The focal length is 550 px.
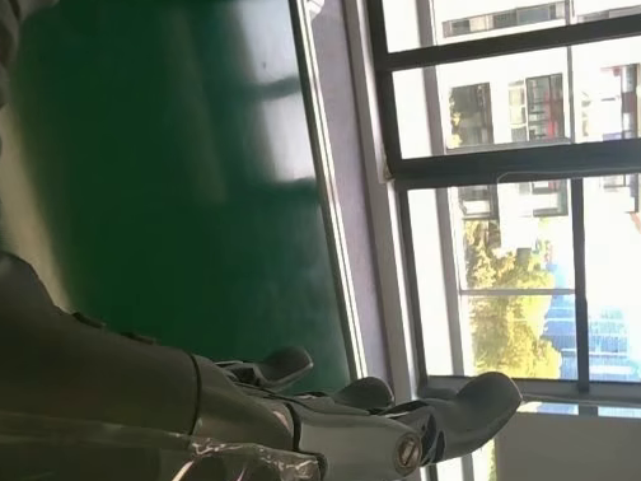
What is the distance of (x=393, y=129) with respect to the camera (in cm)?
244.6

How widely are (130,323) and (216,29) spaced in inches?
11.91

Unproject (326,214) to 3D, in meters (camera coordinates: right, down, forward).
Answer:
(0.010, -0.034, 0.734)

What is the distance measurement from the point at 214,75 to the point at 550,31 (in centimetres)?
196.6

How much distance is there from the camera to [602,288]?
2283 millimetres

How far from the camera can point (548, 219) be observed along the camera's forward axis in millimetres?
2334

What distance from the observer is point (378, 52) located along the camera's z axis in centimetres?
240.3

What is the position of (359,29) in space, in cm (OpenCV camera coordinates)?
(17.0, -88.9, 232.0)

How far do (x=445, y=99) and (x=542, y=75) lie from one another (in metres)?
0.427

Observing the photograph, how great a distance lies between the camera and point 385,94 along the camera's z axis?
2431mm

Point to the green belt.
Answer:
(179, 155)

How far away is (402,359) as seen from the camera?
2518 millimetres

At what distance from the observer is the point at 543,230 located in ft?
7.741

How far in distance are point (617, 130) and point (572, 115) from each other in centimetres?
18.4

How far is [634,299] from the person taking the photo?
7.297 ft
